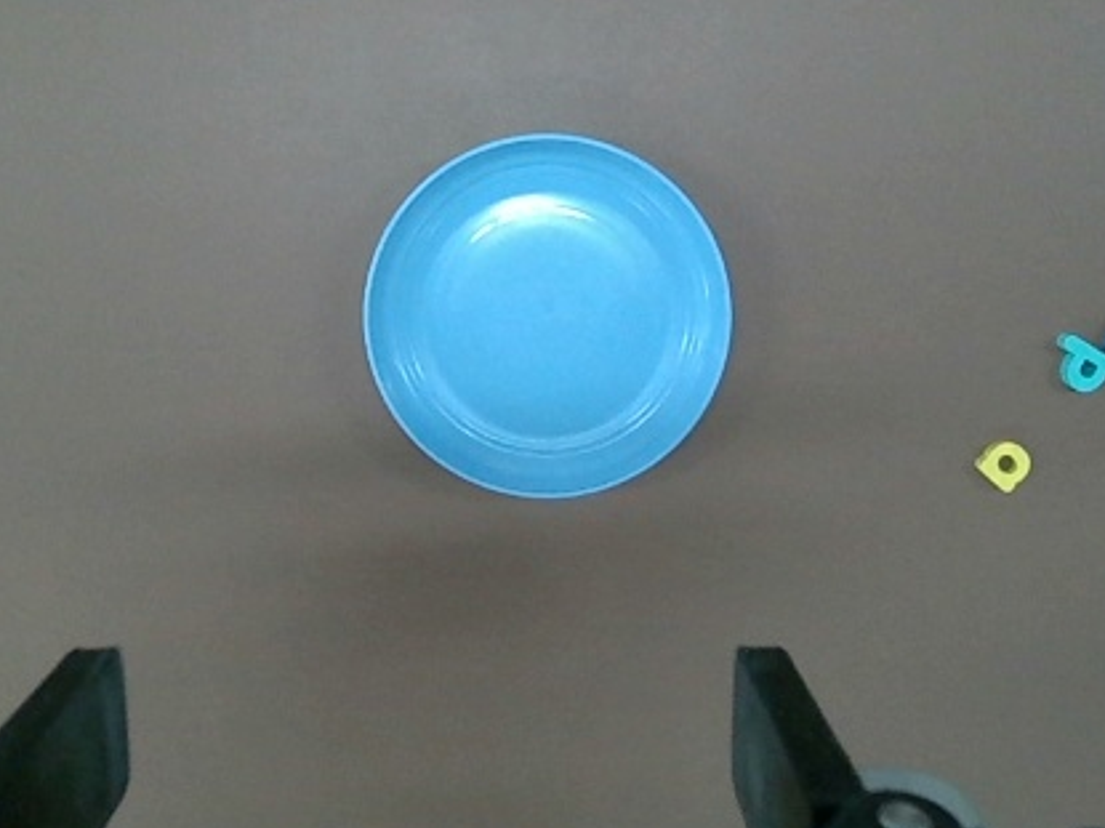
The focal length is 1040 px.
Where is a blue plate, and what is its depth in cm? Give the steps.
Location: (547, 288)
Opposite edges: (366, 316), (730, 316)
Size in pixels = 730 - 366 = 364 px
Real size ~ 19.6 cm
Depth = focal length * real size / size in pixels = 1040 * 19.6 / 364 = 56.0 cm
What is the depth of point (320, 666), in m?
0.595
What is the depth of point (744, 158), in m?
0.573
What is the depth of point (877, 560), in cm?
58.7
